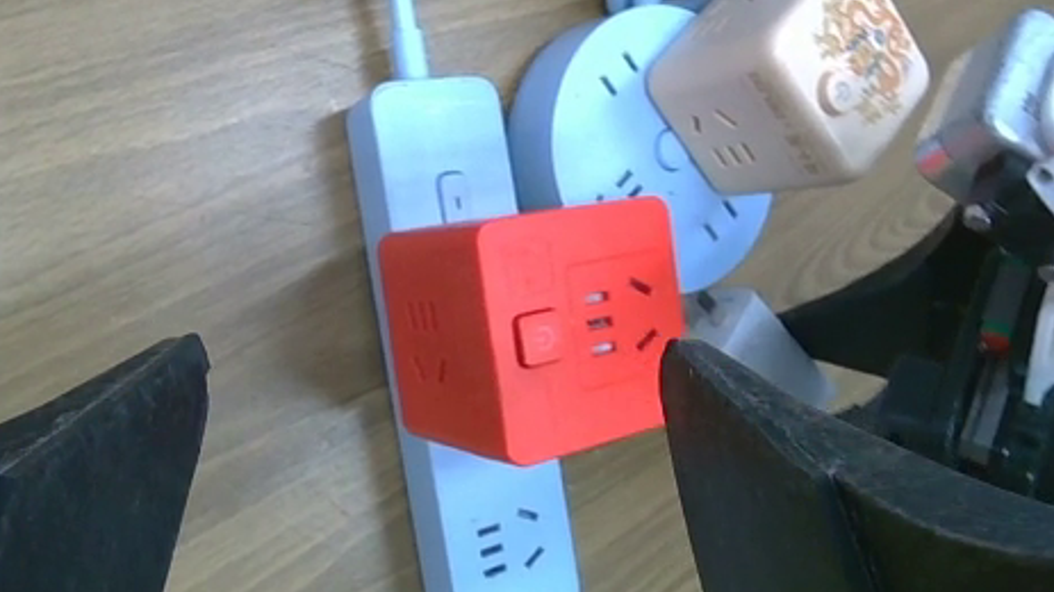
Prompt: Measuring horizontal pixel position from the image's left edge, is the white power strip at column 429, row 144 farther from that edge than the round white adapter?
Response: no

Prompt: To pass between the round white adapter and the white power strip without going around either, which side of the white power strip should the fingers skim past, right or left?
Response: right

